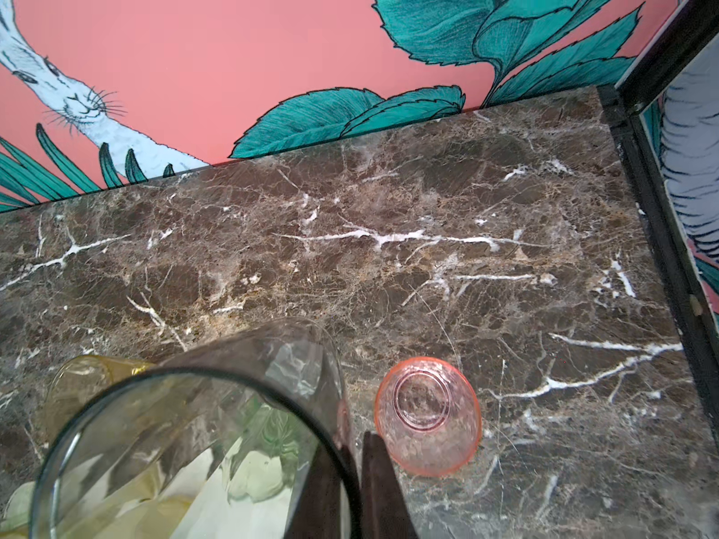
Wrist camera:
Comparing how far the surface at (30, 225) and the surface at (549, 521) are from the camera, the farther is the surface at (30, 225).
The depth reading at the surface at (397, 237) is 37.9 centimeters.
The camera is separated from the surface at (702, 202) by 35.7 centimeters.
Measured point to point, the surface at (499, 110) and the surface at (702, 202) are 24.0 centimeters apart.
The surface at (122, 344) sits 39.8 centimeters from the camera.
